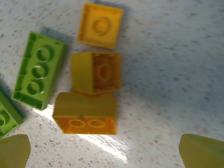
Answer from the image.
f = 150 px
### Would a 0.8 in advance of the TCP along its approach vector fall short of the loose legos seen at (95, 72)?
yep

### For alignment with the loose legos seen at (95, 72), how should the TCP move sideways and vertically in the tool frame?
I'd say 0.3 in to the left and 1.1 in up.

